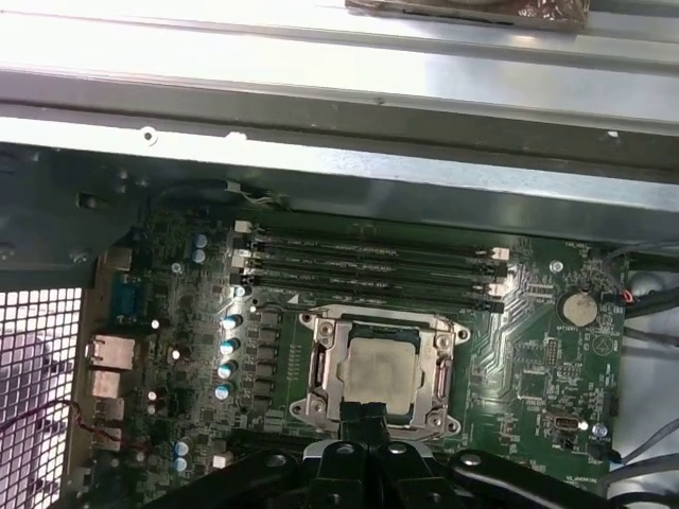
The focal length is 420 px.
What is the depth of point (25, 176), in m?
0.139
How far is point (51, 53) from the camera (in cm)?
28.2
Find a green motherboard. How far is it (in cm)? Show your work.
Location: (225, 285)
Opposite edges: (135, 356), (620, 341)
Span in the image = sqrt((620 - 135)^2 + (356 - 341)^2) = 485 px
Real span ≈ 28.5 cm
Depth = focal length * real span / span in the image = 420 * 28.5 / 485 = 24.7 cm
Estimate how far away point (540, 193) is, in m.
0.105
